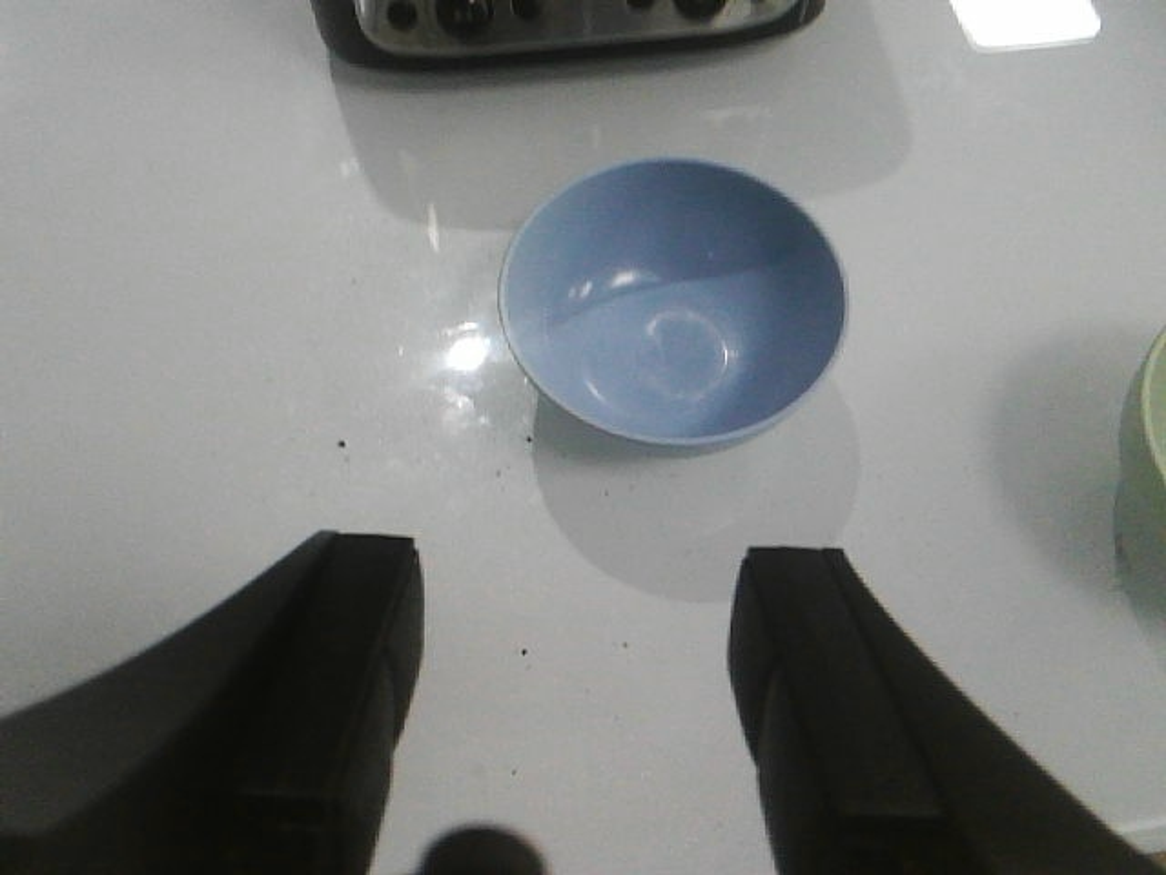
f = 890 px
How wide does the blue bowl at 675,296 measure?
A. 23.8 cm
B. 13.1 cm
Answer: B
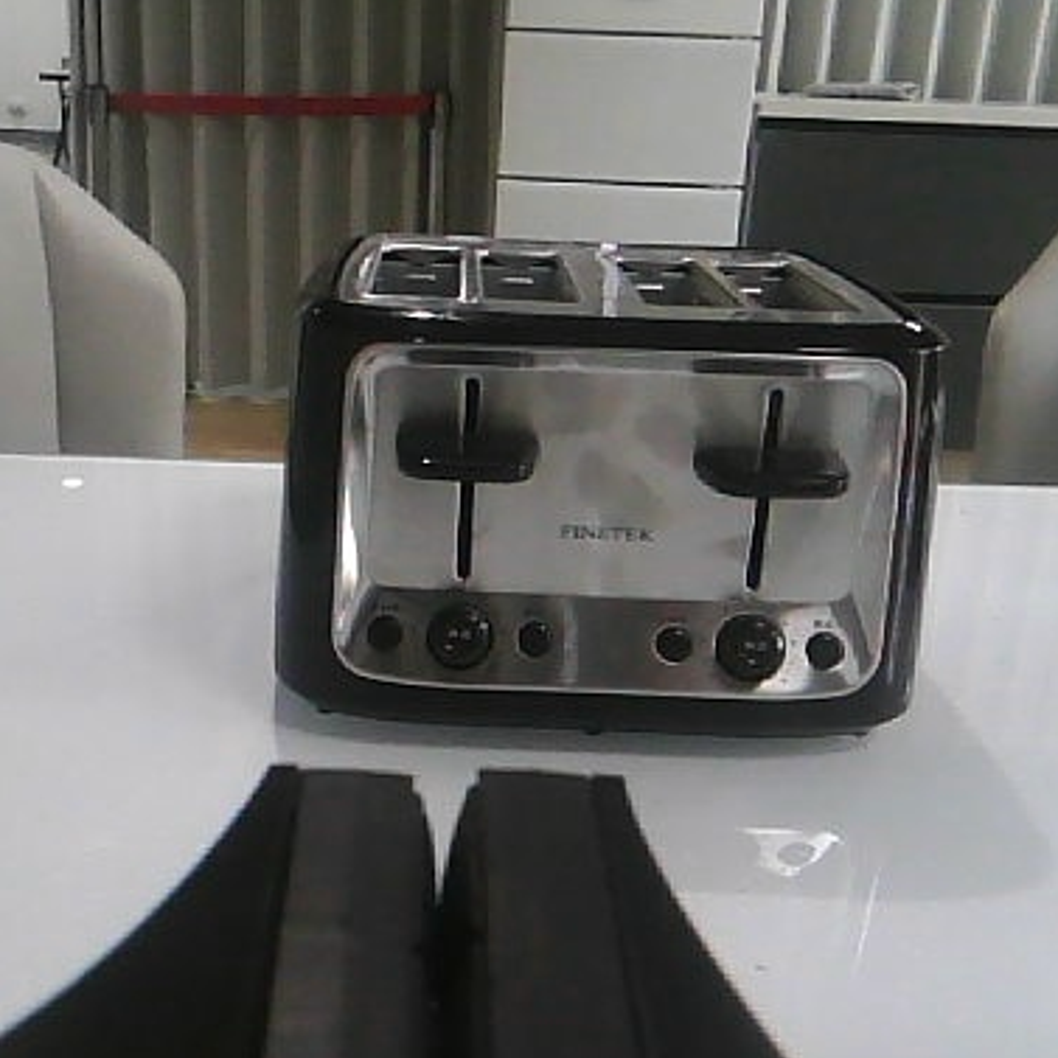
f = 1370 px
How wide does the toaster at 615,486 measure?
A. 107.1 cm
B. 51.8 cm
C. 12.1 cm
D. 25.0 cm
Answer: D
